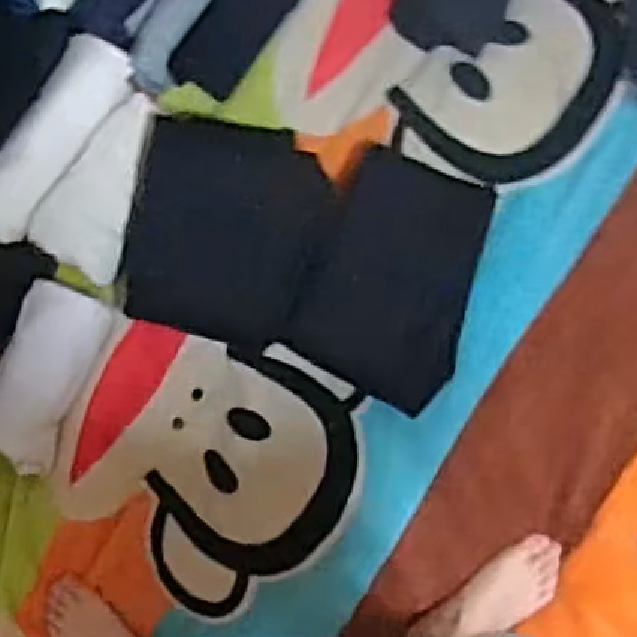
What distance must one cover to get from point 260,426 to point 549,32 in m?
0.581

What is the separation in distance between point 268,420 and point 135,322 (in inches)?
8.20

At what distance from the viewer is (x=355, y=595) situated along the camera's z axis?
1.266 m

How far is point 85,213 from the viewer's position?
1.250 metres

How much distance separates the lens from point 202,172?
4.101 ft

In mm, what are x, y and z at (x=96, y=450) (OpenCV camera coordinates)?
(-282, 168, 1282)

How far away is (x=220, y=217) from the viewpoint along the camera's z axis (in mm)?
1261

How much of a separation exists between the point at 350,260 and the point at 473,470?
0.293 metres

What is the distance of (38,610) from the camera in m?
1.277

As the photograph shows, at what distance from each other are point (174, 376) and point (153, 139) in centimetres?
29.3

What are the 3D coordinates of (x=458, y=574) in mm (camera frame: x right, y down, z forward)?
(168, 312, 1267)

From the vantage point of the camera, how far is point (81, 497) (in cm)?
128.1

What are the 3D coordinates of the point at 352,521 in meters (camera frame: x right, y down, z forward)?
(0.040, 0.250, 1.271)

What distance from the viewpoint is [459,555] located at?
126.7cm

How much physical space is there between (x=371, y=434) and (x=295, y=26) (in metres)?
0.511

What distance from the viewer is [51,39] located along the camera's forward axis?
1252mm

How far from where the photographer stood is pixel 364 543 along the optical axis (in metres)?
1.271

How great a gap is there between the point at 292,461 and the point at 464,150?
43.1 cm
